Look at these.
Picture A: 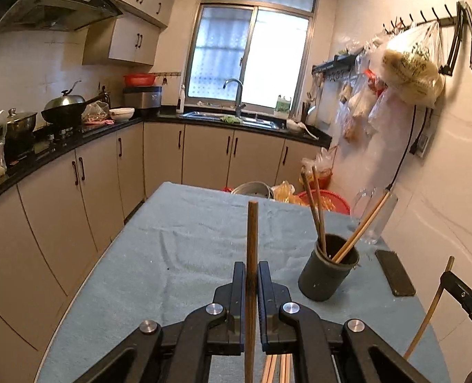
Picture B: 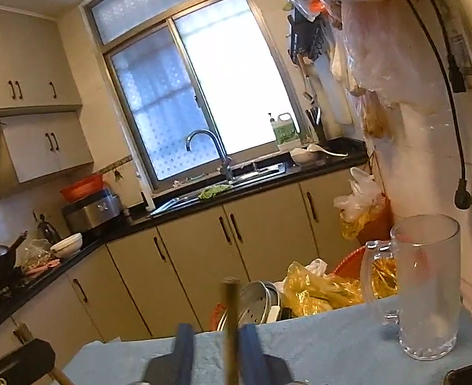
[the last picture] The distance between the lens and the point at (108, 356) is 47 cm.
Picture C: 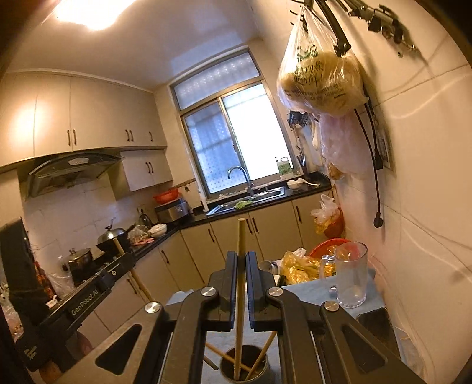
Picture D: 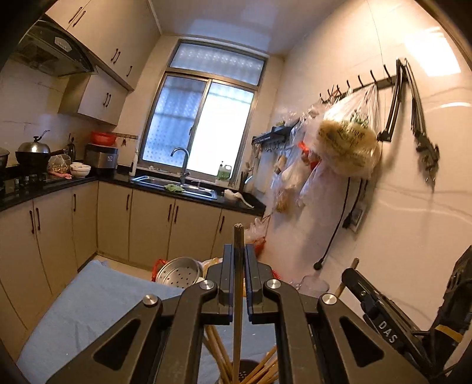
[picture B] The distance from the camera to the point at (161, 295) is 159 cm.
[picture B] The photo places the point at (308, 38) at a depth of 128 cm.
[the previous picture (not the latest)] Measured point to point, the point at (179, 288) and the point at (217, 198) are 115 cm apart.
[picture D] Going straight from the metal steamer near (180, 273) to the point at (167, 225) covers 63 cm.
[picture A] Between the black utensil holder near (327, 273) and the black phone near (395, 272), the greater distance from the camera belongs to the black phone.
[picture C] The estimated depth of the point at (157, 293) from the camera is 123 cm.
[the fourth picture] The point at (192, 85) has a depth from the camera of 177 cm.
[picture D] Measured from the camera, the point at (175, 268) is 83 cm away.
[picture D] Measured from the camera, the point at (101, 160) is 114 cm away.
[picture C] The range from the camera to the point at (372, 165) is 44 cm.
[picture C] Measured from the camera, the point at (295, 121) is 142 cm away.
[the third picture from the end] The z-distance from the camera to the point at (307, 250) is 138 cm.
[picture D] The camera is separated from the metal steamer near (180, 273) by 83 cm.
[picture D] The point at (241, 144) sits 196 cm from the camera.
